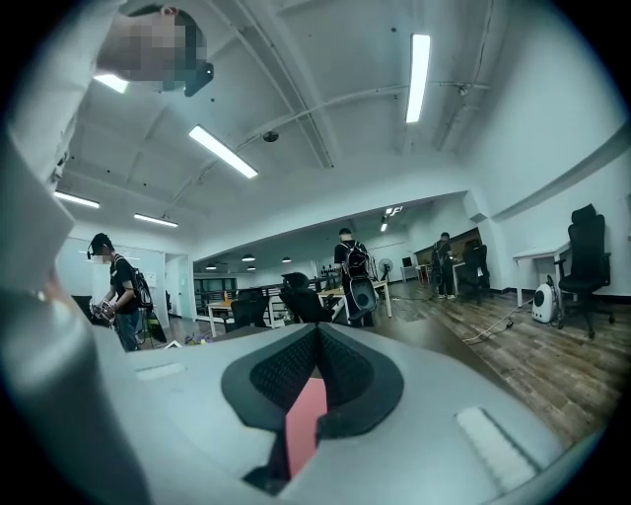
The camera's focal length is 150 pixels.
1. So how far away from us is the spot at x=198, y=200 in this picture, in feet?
11.1
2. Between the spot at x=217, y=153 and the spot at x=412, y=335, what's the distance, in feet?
8.4
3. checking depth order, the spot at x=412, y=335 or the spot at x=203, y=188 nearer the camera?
spot at x=412, y=335
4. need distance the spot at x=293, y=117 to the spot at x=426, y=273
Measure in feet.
17.6
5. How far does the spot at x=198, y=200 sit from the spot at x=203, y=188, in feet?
2.0
